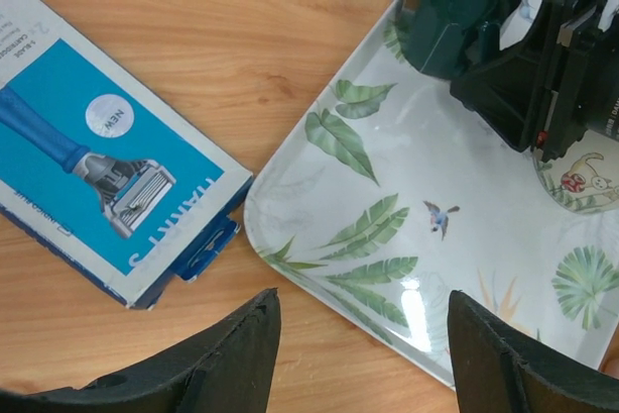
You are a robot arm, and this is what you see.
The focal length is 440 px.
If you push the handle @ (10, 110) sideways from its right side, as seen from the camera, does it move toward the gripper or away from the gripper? away from the gripper
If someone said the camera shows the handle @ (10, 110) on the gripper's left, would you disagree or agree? agree
